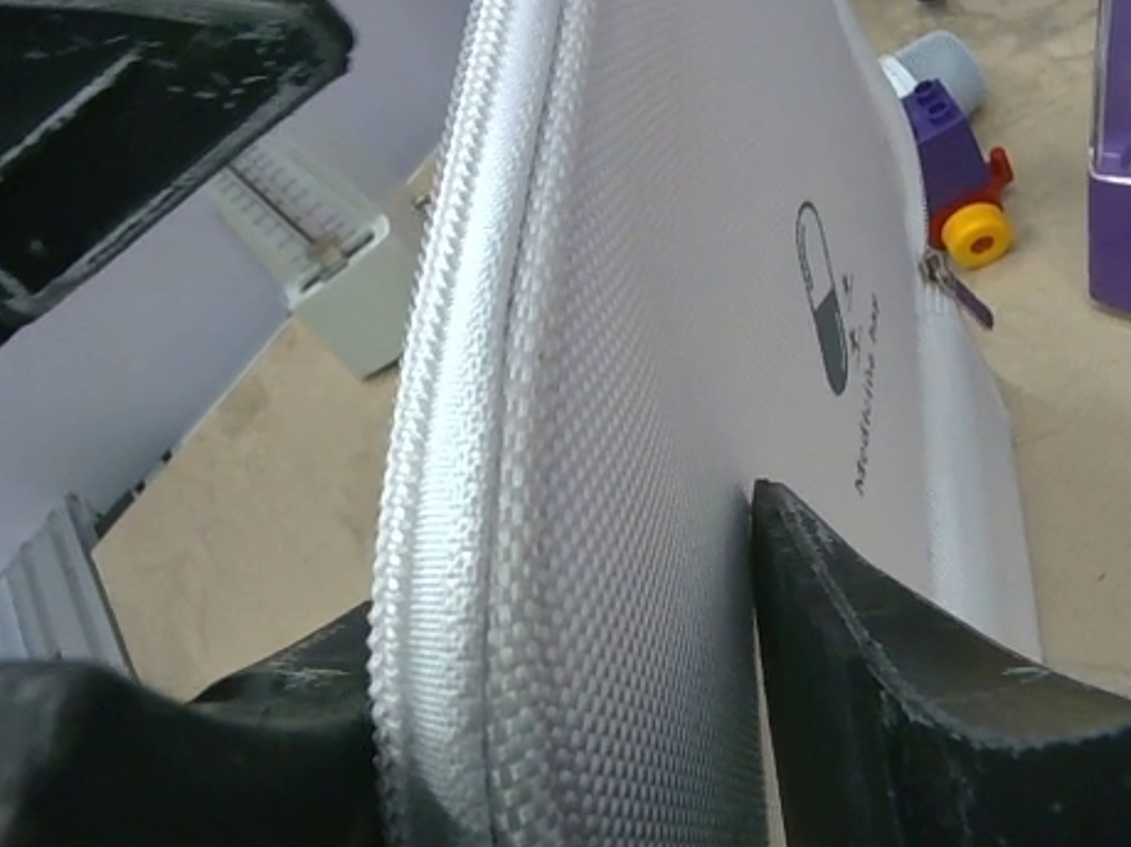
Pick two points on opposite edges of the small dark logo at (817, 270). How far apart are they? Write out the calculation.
Physical size ≈ 3.7 cm
Endpoints: (803, 206), (844, 386)
Size in the image = √((844 - 803)² + (386 - 206)²) = 185 px
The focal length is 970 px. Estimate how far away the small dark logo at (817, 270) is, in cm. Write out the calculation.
Depth = focal length · physical size / size in the image = 970 · 3.7 / 185 = 19.4 cm
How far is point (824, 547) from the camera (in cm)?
11.1
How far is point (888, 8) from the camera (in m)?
0.54
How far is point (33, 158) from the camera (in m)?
0.18
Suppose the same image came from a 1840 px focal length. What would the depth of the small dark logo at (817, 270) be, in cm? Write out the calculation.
Depth = focal length · physical size / size in the image = 1840 · 3.7 / 185 = 36.8 cm
